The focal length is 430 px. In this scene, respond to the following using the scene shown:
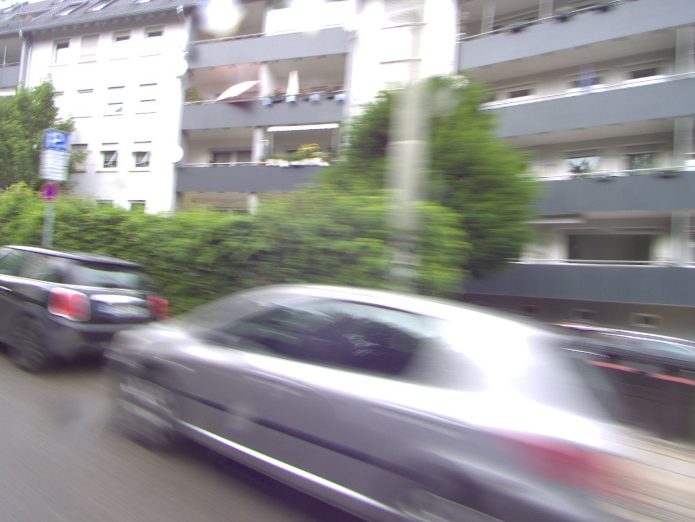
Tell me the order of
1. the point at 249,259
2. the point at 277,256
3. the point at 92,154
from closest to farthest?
the point at 277,256 → the point at 249,259 → the point at 92,154

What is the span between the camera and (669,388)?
5.58m

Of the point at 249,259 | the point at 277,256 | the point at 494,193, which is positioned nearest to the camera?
the point at 277,256

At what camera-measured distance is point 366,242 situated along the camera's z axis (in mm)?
6936

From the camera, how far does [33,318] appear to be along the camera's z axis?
5.07 meters

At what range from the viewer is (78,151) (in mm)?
19338

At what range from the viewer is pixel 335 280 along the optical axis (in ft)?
24.6

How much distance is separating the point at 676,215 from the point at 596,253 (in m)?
2.43

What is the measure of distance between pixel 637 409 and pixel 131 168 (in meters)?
21.3

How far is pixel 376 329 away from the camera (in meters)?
2.72

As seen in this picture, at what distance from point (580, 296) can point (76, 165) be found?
23183 mm

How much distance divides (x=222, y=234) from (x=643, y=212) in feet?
43.0

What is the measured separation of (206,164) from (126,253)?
11242mm

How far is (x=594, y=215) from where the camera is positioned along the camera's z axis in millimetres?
14965

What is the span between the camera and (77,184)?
2112cm

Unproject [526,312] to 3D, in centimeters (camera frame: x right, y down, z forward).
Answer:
(671, 189, 1638)

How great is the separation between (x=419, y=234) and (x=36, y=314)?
5.51m

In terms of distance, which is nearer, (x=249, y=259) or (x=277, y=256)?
(x=277, y=256)

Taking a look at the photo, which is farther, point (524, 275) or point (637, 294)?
point (524, 275)

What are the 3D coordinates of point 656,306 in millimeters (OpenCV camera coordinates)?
(10027, 1431, 14385)

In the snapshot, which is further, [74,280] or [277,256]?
[277,256]

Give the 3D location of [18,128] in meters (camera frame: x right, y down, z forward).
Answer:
(-13.73, -5.33, 17.43)

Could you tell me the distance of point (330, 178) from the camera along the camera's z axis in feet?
36.2
